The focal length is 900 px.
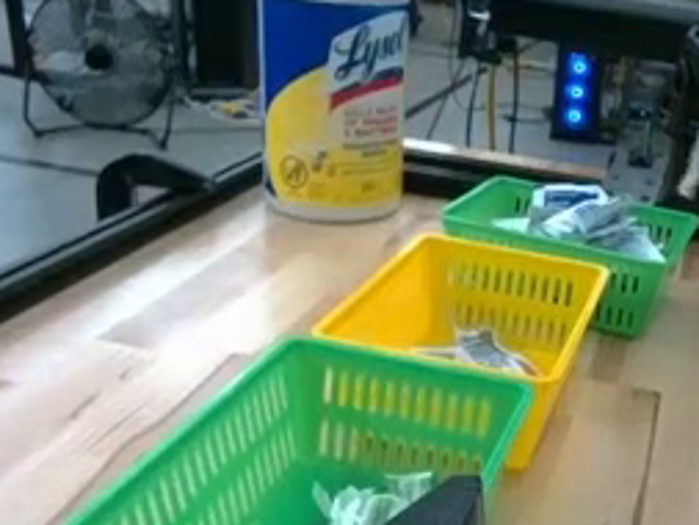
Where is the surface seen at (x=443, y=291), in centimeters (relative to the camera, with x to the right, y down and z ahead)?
(5.7, 1.7, 54.4)

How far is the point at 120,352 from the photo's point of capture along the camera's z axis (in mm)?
541

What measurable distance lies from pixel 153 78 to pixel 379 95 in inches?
116.10

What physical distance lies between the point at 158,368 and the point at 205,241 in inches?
7.73

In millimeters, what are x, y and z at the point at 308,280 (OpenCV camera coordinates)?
(-26, 13, 642)

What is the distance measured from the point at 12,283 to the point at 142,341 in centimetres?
8.9

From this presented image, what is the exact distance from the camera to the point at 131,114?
359.6 cm

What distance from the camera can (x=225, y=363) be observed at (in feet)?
1.744

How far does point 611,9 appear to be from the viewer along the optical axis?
0.742 meters

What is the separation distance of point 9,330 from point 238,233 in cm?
19.9

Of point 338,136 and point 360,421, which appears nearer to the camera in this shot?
point 360,421

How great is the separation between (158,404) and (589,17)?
492 mm

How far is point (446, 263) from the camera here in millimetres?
538

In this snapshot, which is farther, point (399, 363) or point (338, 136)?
point (338, 136)

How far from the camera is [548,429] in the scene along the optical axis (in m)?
0.465

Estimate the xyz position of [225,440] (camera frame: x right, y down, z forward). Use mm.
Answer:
(-47, 71, 367)

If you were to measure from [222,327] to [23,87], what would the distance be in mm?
3523

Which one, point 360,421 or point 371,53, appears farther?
point 371,53

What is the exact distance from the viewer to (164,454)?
13.10 inches

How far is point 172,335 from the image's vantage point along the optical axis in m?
0.560

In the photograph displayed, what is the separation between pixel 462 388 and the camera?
388 millimetres
